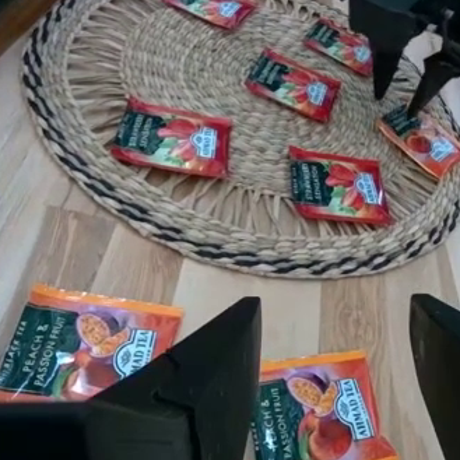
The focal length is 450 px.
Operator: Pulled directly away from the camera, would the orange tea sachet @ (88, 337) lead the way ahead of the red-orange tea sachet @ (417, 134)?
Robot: No.
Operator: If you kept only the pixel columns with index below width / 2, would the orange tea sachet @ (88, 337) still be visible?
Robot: Yes.
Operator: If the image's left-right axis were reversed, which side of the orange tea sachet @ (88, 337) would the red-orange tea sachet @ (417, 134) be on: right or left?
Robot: Left.
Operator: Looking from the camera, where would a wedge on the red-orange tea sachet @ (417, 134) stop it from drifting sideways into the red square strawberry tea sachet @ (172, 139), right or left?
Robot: Left.
